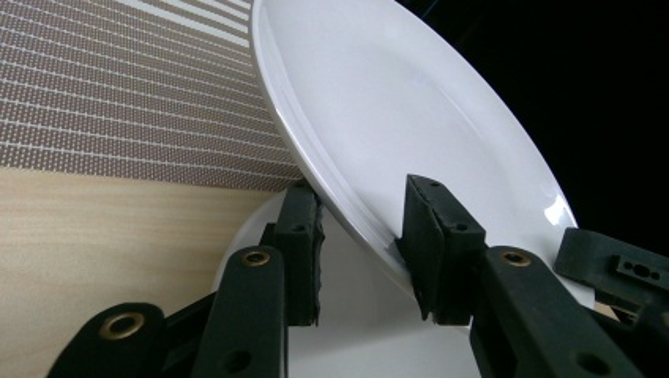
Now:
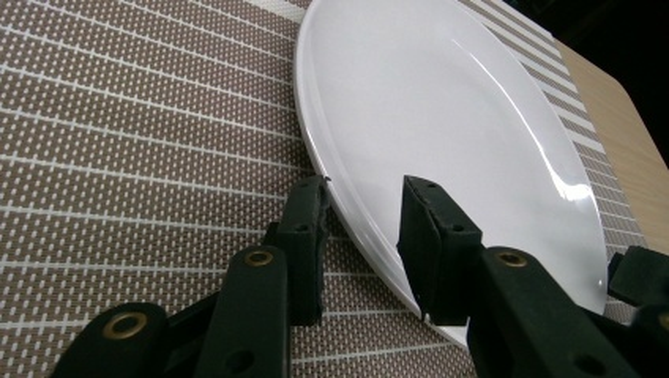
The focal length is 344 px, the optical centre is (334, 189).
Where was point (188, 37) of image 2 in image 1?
[101, 22]
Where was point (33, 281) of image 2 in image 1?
[27, 110]
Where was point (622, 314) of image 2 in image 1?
hidden
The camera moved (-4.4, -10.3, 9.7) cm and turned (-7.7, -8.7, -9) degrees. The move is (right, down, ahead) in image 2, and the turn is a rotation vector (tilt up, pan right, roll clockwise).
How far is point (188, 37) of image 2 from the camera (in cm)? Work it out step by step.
In image 1: (101, 22)
Lens distortion: small
With the camera's turn undone = (101, 22) rotated by (7.7, 8.7, 9) degrees = (187, -54)
Shift in y = -54 - 37 = -91 px
Pixels from centre = -54 - 189 = -243 px
Depth = (focal length · move down - pixels from centre · move ahead) / shift = (344 · (-10.3) - (-243) · 9.7) / (-91) = (-3543.2 - (-2357.1)) / (-91) = -1186.1 / (-91) = 13.0 cm
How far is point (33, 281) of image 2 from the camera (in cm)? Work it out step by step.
In image 1: (27, 110)
Lens distortion: small
With the camera's turn undone = (27, 110) rotated by (7.7, 8.7, 9) degrees = (116, 30)
Shift in y = 30 - 281 = -251 px
Pixels from centre = 30 - 189 = -159 px
Depth = (focal length · move down - pixels from centre · move ahead) / shift = (344 · (-10.3) - (-159) · 9.7) / (-251) = (-3543.2 - (-1542.3)) / (-251) = -2000.9 / (-251) = 8.0 cm
